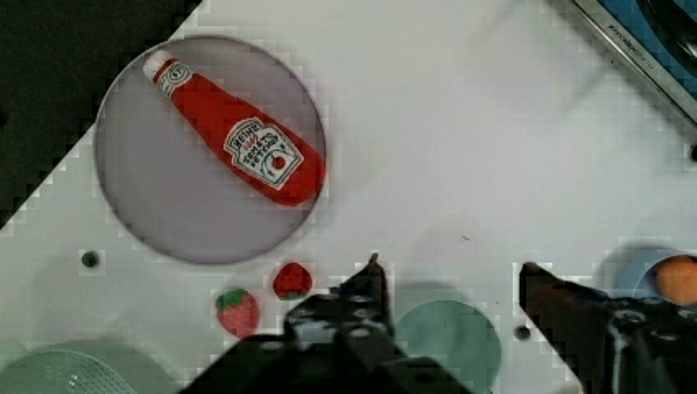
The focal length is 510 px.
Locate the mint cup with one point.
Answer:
(447, 337)

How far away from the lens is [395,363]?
0.291 ft

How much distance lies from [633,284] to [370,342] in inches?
22.12

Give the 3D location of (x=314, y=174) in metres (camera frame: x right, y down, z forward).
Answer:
(-0.044, -0.020, 0.540)

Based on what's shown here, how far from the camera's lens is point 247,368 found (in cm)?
9.2

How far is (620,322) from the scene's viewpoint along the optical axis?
12.1cm

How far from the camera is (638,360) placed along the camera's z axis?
10.9cm

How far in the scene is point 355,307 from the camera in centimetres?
12.2

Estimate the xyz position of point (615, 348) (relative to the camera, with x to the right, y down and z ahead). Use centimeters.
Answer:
(6.1, 3.7, 11.9)

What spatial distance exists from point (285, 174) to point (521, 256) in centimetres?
28.1

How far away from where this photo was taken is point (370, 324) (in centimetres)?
11.3

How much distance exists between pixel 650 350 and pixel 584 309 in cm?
2.7

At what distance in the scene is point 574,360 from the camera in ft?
0.448

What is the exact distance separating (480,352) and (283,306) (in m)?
0.227

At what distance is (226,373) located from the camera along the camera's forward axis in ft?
0.298
